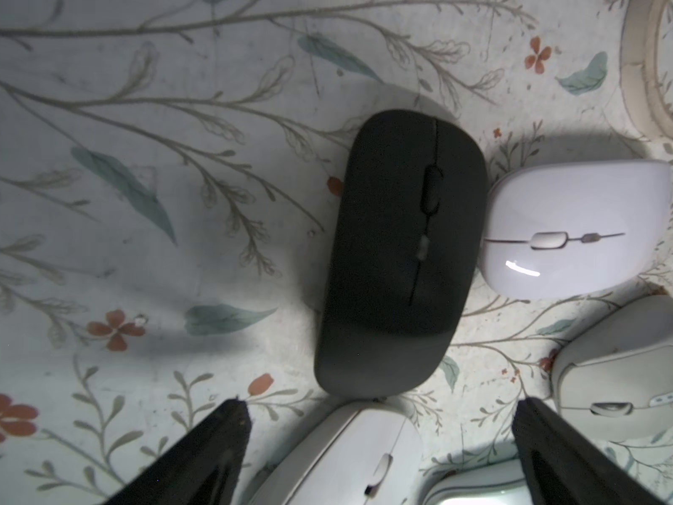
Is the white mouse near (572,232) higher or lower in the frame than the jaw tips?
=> higher
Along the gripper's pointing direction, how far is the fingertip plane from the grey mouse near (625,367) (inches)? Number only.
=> 2
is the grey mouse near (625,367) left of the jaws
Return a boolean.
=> false
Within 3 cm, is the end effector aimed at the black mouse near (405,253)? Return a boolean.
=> false
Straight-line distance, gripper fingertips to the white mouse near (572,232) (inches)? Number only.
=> 4
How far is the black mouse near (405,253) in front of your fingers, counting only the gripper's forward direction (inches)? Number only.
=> 1
